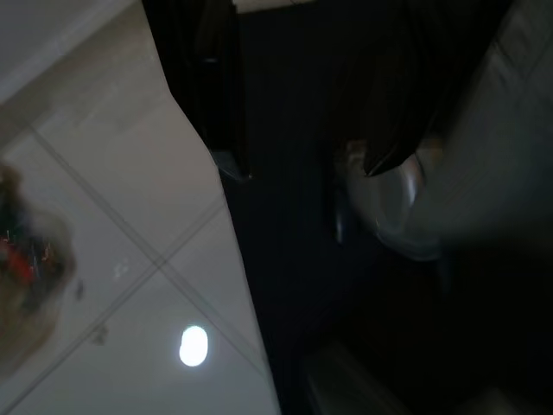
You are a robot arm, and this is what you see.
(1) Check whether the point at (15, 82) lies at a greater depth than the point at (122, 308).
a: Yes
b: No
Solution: b
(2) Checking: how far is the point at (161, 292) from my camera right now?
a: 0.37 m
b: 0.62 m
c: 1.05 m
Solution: b
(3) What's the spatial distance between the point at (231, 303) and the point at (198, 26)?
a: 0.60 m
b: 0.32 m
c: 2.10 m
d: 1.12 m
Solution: a
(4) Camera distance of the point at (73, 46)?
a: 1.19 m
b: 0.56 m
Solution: b
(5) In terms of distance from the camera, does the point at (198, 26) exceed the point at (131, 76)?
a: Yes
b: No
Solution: b
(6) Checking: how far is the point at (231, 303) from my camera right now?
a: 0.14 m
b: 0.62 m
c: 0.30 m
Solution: b
